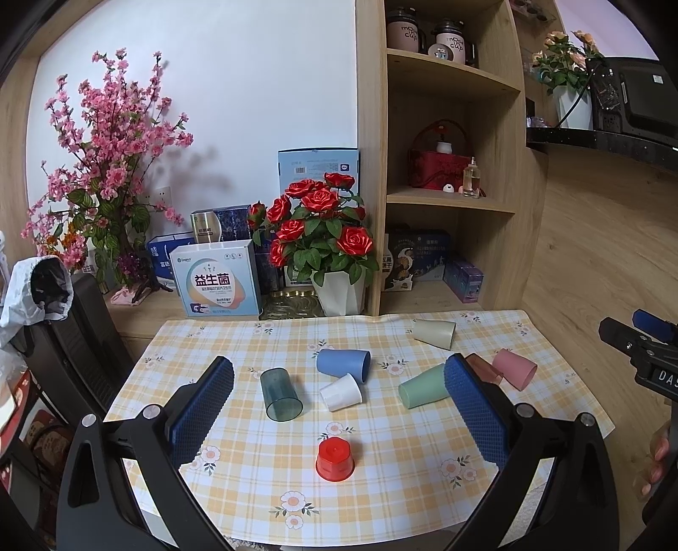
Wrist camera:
Would you say the blue cup located at (x=343, y=365) is behind the checked table located at (x=263, y=500), depth-wise, from the camera's view? Answer yes or no. Answer: Yes.
Would you say the white cup located at (x=341, y=392) is behind the spot at (x=227, y=154), depth-wise, from the camera's view? Answer yes or no. Answer: No.
Would you say the red cup located at (x=335, y=460) is behind the spot at (x=404, y=274), depth-wise, from the camera's view? Answer yes or no. Answer: No.
Would you say the spot at (x=245, y=302) is behind the spot at (x=382, y=405), depth-wise, from the camera's view? Answer yes or no. Answer: Yes.
Would you say the spot at (x=306, y=182) is behind the spot at (x=178, y=253), depth-wise, from the camera's view? Answer yes or no. Answer: No.
Are the camera and the spot at (x=318, y=459) separated by more than 20 centimetres? Answer yes or no. Answer: Yes.
Determine the distance from the spot at (x=227, y=154) to the white cup located at (x=341, y=392). Tell me briefly. Answer: Looks like 89.0 centimetres.
